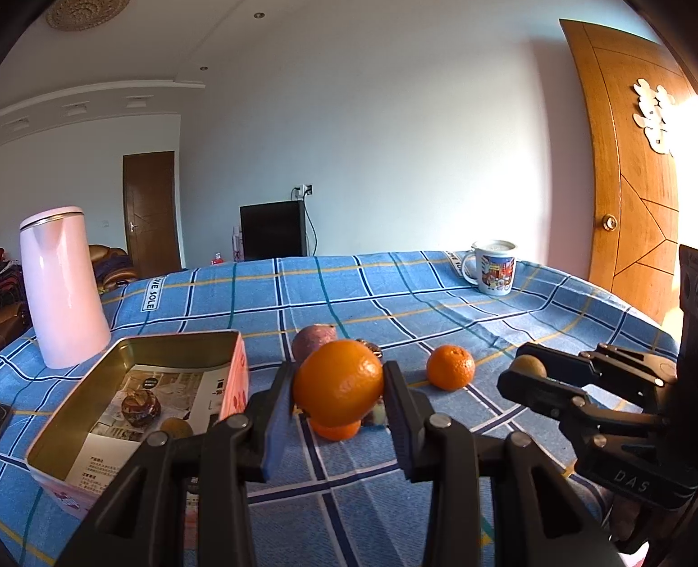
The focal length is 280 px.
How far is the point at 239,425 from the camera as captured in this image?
7.0cm

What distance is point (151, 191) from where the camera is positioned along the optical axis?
3.260m

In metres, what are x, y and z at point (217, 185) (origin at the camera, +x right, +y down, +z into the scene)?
(-1.437, -1.110, 2.675)

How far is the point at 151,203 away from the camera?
3.302 meters

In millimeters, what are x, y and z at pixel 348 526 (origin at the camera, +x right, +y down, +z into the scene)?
(1, 133, 107)

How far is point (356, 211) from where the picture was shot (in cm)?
160.7

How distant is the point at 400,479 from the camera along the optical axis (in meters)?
0.140

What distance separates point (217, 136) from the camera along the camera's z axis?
8.289ft

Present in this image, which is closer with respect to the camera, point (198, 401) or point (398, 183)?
point (198, 401)

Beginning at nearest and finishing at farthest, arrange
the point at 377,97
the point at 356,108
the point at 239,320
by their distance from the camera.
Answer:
the point at 239,320 → the point at 377,97 → the point at 356,108

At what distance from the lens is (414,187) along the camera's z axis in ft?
4.405

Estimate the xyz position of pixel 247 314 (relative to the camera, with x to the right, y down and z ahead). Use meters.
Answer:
(-0.156, 0.047, 0.401)

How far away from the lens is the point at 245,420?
7.3 cm

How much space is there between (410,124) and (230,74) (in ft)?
7.737

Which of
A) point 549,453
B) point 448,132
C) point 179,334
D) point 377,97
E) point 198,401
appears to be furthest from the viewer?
point 377,97

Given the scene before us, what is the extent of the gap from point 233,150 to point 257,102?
0.586 m

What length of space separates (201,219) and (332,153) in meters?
2.373

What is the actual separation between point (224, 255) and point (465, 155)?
2615 millimetres

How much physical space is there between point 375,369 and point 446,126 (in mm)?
1396

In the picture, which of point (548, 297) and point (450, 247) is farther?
point (450, 247)

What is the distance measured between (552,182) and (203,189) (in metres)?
3.488

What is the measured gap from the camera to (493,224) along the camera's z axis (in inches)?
44.40

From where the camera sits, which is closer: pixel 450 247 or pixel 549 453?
pixel 549 453
